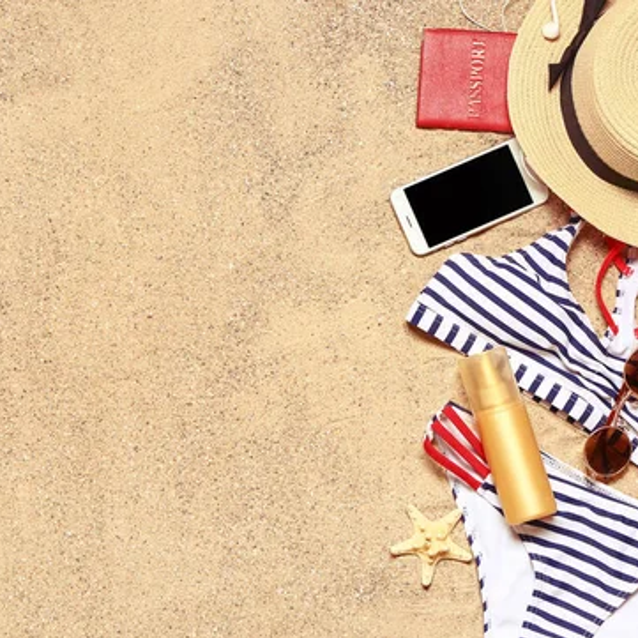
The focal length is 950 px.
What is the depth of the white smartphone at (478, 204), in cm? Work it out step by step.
Edge pixels: (400, 227), (530, 171)
True size across the view: about 17.7 cm
Size in the image = sqrt((530 - 400)^2 + (227 - 171)^2) = 142 px
Depth = focal length * true size / size in the image = 950 * 17.7 / 142 = 118.4 cm
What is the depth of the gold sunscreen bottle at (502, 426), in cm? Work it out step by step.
Edge pixels: (478, 353), (535, 521)
True size across the view: about 20.6 cm
Size in the image = sqrt((535 - 478)^2 + (521 - 353)^2) = 177 px
Depth = focal length * true size / size in the image = 950 * 20.6 / 177 = 110.6 cm
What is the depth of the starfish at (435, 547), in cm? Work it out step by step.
Edge pixels: (423, 513), (423, 588)
True size across the view: about 9.2 cm
Size in the image = 588 - 513 = 75 px
Depth = focal length * true size / size in the image = 950 * 9.2 / 75 = 116.5 cm
